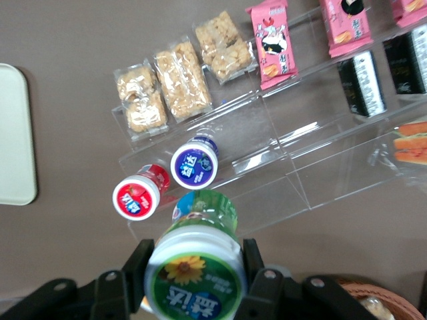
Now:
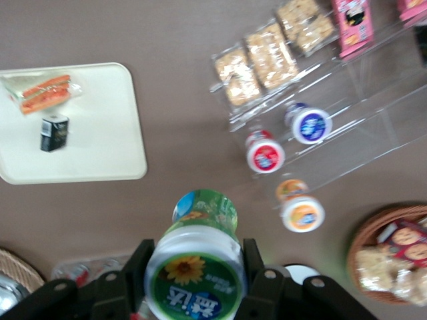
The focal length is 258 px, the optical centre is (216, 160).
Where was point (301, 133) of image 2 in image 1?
[180, 173]
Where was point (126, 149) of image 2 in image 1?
[13, 168]
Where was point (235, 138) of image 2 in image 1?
hidden
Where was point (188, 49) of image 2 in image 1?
[94, 60]
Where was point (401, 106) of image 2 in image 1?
[338, 158]
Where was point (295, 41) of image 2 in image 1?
[210, 64]
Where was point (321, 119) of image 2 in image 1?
[207, 159]
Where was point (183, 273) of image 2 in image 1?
moved
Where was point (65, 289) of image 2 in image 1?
on the gripper
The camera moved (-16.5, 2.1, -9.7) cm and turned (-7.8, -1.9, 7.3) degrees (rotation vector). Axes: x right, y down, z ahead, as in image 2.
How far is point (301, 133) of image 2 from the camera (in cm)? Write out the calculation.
Same point in image 1: (180, 173)
Lens distortion: small
Without the rotation = (180, 173) rotated by (7.8, 1.9, -7.3) degrees = (188, 142)
Shift in x = 188 - 301 = -113 px
Pixels from centre = 188 - 216 = -28 px
Depth = (focal length * move right - pixels from centre * move ahead) / shift = (258 * (-16.5) - (-28) * (-9.7)) / (-113) = (-4257 - 271.6) / (-113) = -4528.6 / (-113) = 40.1 cm
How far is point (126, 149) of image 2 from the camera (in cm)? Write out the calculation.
Same point in image 1: (13, 168)
Lens distortion: small
Without the rotation = (13, 168) rotated by (7.8, 1.9, -7.3) degrees = (27, 158)
Shift in x = 27 - 126 = -99 px
Pixels from centre = 27 - 216 = -189 px
Depth = (focal length * move right - pixels from centre * move ahead) / shift = (258 * (-16.5) - (-189) * (-9.7)) / (-99) = (-4257 - 1833.3) / (-99) = -6090.3 / (-99) = 61.5 cm
